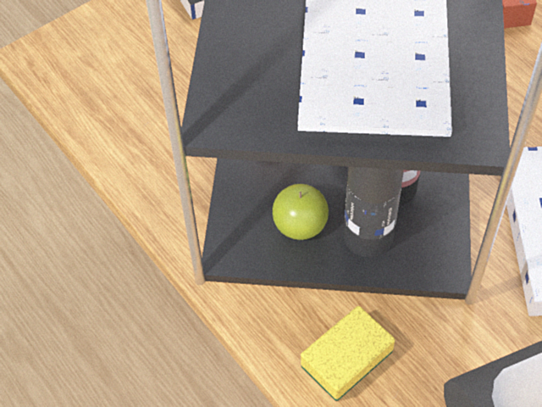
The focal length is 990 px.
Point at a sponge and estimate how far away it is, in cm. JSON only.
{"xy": [347, 353], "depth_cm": 108.6}
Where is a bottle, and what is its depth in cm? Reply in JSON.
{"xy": [371, 209], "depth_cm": 108.9}
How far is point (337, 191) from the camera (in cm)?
122.8
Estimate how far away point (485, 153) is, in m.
0.944
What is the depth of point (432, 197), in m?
1.219
